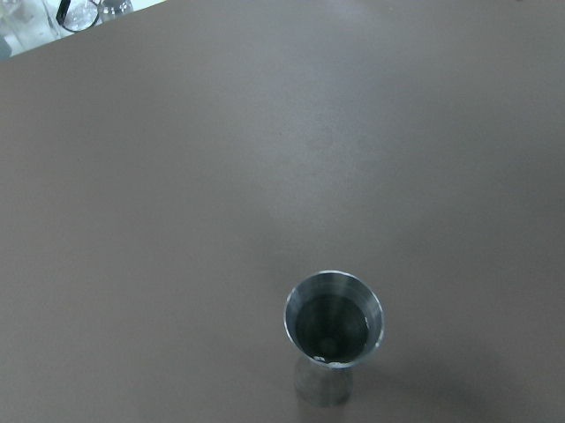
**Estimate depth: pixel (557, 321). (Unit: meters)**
0.311

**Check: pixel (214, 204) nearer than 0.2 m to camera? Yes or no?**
no

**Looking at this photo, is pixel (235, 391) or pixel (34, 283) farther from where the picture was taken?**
pixel (34, 283)

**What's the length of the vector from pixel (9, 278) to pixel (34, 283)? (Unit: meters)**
0.024

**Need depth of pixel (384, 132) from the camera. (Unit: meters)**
0.429

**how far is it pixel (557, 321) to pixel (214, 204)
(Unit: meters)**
0.295

